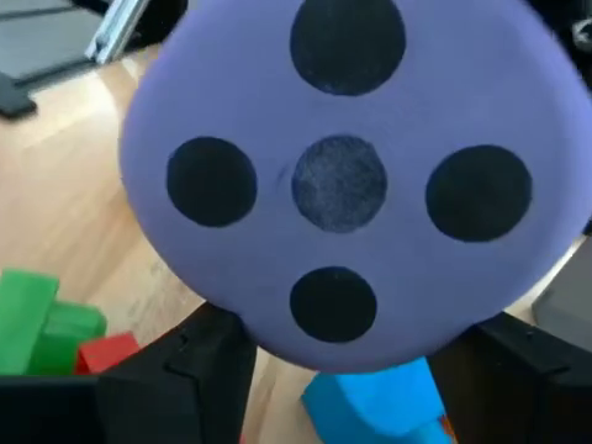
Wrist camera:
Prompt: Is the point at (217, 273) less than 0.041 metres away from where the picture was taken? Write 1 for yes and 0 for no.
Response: 0

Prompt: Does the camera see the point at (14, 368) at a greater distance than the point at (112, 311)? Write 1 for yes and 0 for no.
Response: 0

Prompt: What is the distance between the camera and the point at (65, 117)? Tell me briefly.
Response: Close to 0.300 metres.

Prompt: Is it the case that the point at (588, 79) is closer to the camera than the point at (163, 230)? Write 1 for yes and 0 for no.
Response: 0

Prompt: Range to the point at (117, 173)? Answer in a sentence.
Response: It's about 0.271 metres away.

